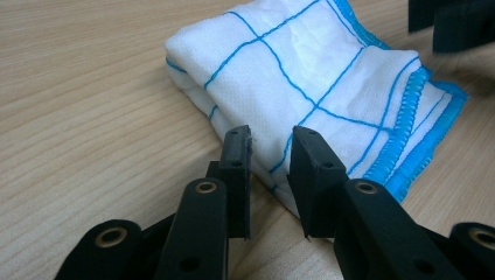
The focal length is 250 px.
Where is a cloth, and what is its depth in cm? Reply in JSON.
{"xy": [315, 76], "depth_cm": 13.4}
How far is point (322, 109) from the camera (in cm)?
12.2
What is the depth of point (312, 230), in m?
0.08
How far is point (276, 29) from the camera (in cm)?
12.3
